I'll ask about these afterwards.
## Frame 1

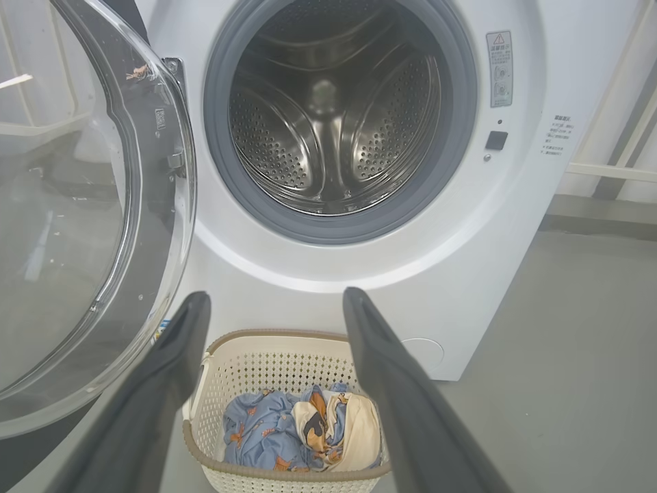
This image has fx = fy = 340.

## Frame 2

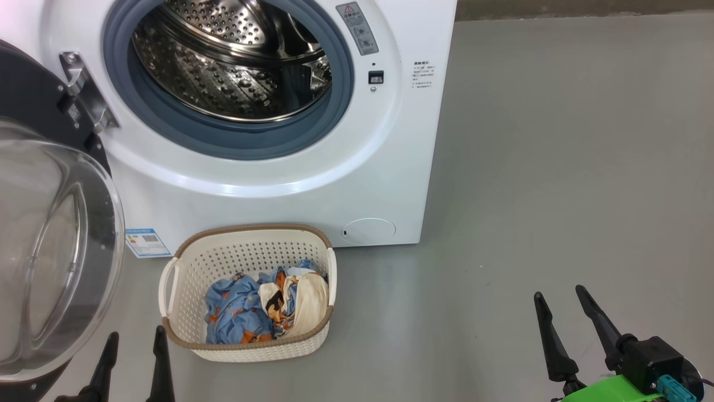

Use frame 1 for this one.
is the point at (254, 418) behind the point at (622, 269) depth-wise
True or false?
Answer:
False
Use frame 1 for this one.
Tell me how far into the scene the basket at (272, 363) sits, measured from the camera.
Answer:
Around 57.5 cm
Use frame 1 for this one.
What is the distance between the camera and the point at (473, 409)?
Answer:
Around 63.7 cm
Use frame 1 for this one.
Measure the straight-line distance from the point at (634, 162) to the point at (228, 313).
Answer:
Around 161.3 cm
